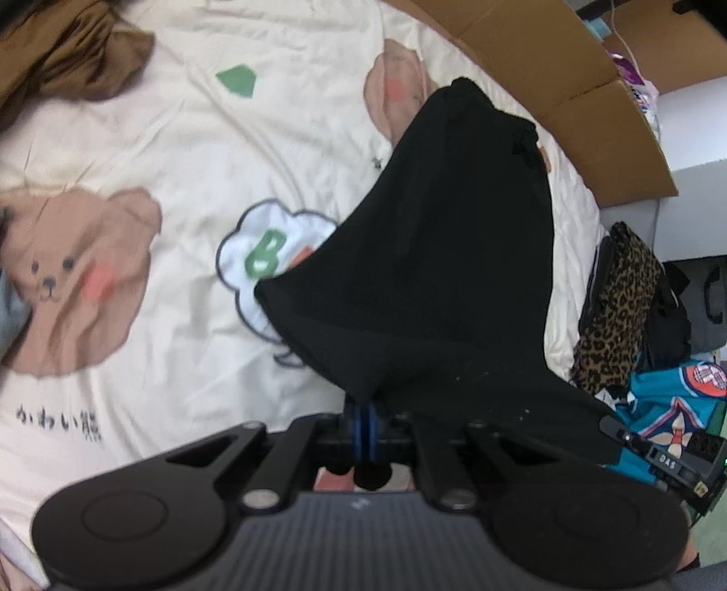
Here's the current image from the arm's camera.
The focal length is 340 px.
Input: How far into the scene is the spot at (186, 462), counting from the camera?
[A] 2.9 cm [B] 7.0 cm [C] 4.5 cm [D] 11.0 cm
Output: B
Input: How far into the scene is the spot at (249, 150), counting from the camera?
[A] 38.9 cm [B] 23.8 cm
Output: B
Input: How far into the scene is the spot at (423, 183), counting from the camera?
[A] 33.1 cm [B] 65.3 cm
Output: A
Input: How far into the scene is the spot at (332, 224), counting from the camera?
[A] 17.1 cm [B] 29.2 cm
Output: B
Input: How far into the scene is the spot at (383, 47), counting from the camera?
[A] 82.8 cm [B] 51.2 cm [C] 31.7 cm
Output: C
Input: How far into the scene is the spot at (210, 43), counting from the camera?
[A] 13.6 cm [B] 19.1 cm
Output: B
